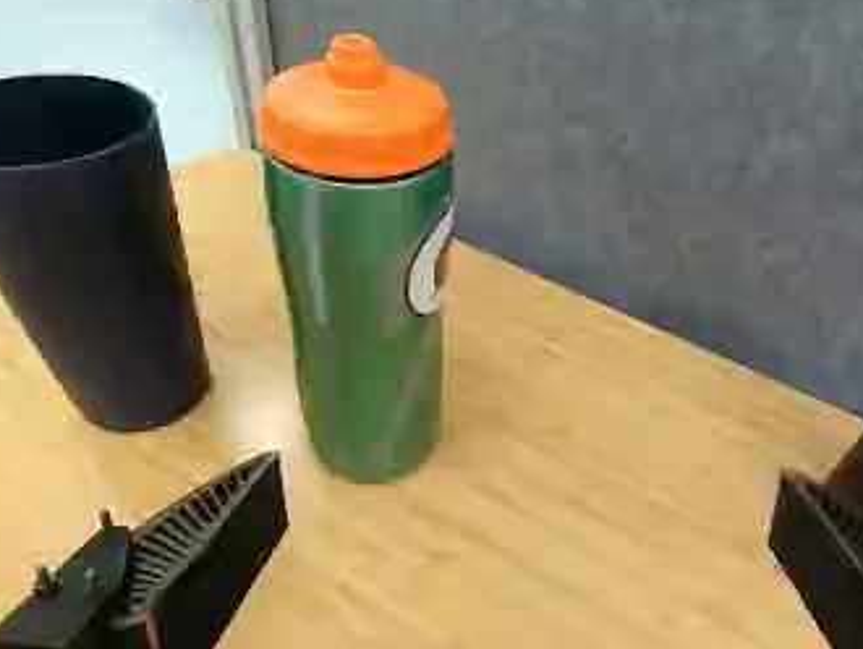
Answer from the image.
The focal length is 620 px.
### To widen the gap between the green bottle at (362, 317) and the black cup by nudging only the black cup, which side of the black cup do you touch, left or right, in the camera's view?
right

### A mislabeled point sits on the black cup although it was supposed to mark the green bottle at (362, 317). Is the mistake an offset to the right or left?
left

